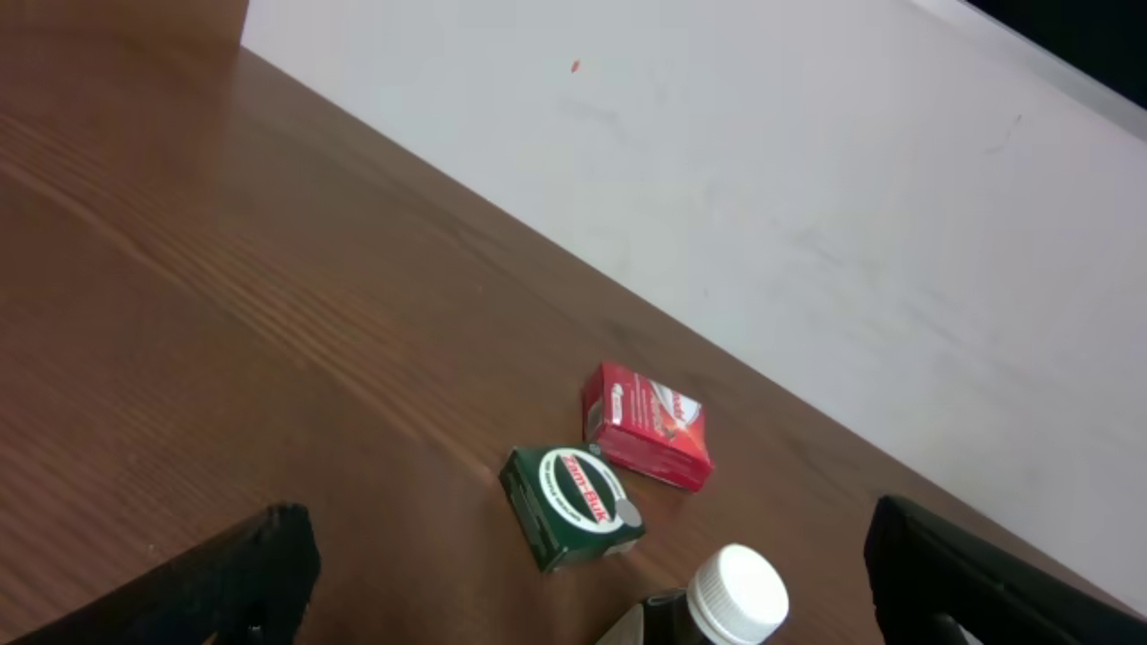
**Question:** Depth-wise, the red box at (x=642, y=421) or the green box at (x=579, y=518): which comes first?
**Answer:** green box

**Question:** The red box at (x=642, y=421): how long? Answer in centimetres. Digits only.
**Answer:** 9.4

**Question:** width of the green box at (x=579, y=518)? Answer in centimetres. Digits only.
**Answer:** 6.1

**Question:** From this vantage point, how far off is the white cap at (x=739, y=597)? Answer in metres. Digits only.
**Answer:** 0.192

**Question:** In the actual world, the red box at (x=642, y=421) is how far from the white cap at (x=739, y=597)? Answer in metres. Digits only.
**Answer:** 0.193

